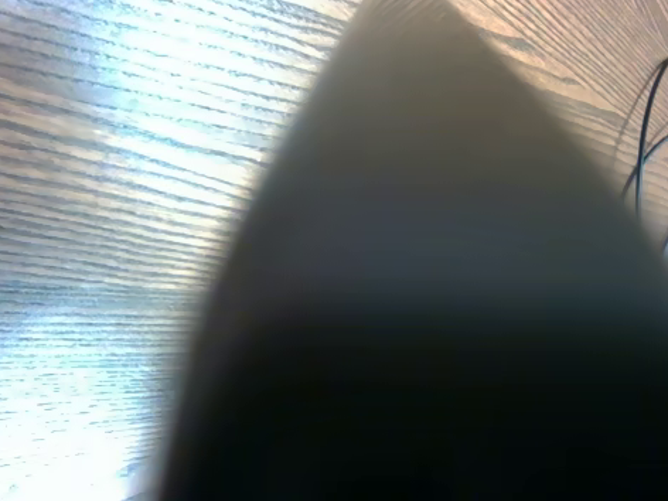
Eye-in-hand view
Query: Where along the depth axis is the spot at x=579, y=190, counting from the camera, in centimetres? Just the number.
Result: 38.2
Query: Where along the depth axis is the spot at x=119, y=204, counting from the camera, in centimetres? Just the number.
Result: 19.4
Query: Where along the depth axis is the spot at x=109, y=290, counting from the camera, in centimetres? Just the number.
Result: 20.3
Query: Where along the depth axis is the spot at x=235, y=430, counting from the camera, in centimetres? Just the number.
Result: 24.0
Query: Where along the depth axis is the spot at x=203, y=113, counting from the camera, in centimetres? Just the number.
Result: 20.1
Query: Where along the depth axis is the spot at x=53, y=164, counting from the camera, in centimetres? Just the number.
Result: 17.8
